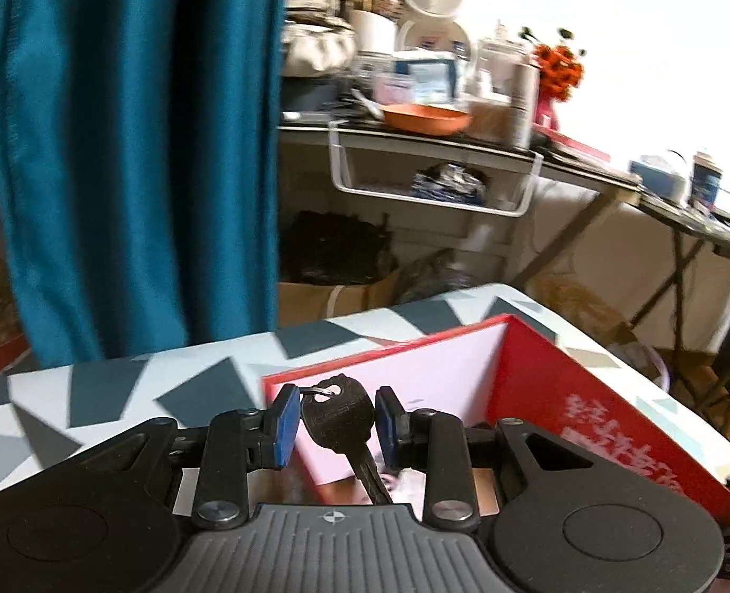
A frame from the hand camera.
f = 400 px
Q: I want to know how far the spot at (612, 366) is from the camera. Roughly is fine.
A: 508 millimetres
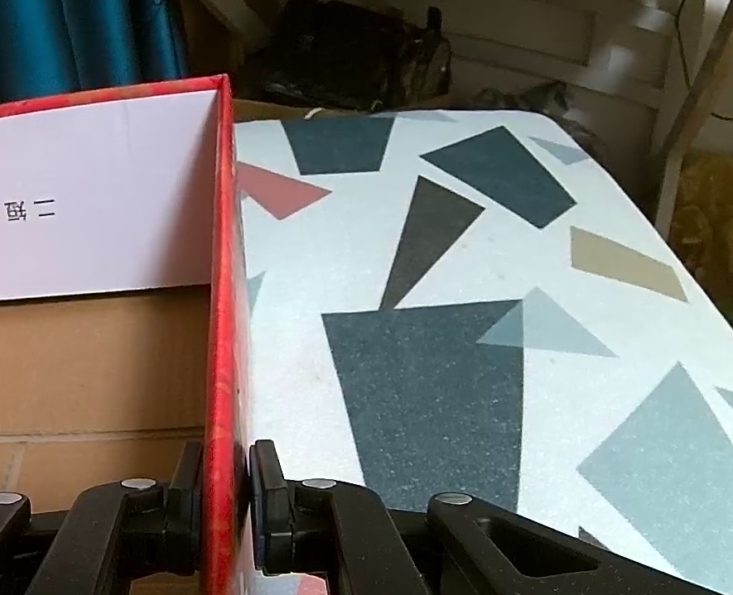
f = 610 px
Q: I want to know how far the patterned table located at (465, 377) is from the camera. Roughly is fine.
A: 320 millimetres
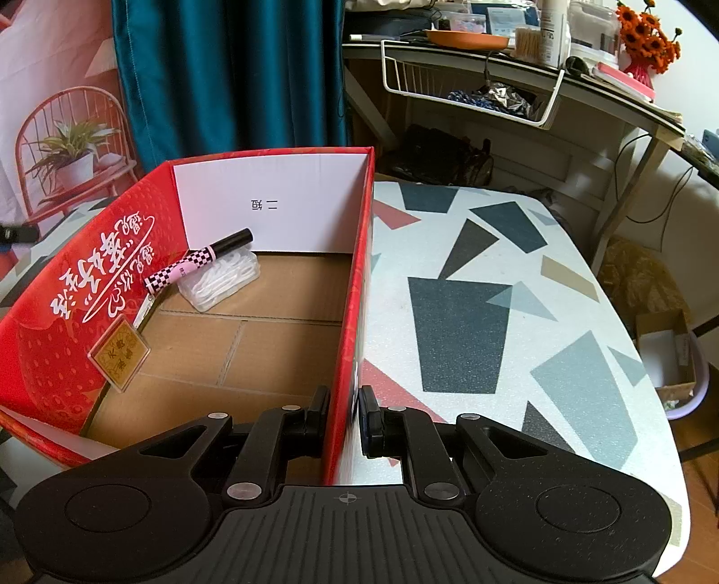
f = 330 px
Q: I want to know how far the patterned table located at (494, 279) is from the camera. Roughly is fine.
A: 357 millimetres
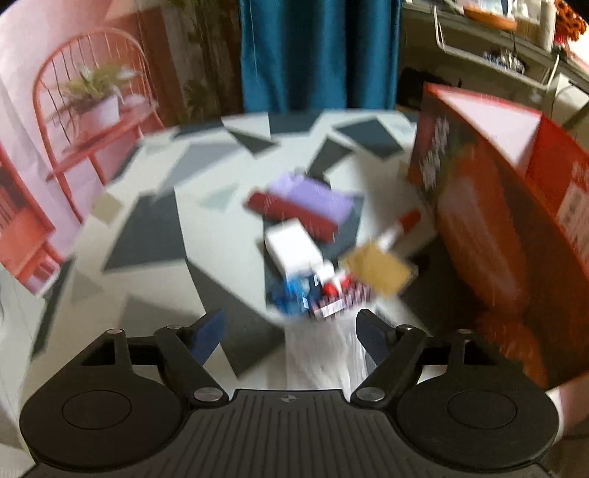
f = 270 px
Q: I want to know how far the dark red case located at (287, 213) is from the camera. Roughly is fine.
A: 276 millimetres
